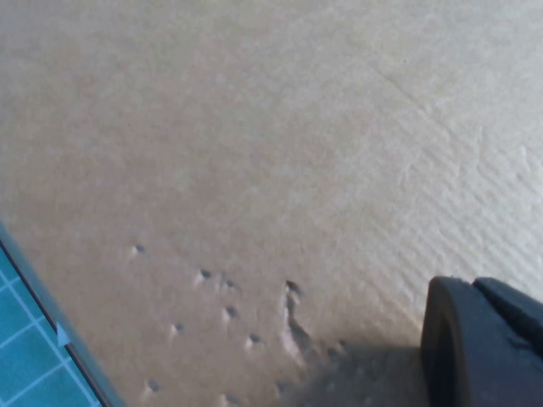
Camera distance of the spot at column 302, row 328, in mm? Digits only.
123
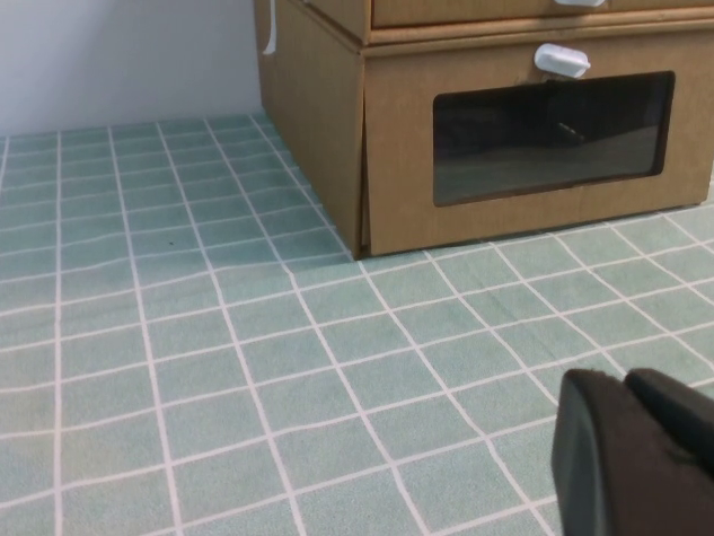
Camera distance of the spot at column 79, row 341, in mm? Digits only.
363
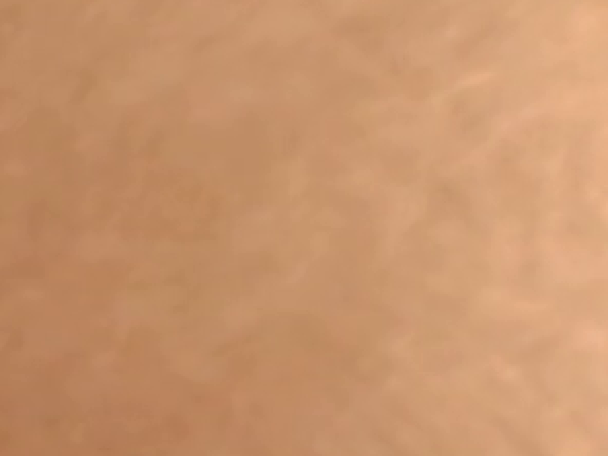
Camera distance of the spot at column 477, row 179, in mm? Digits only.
166
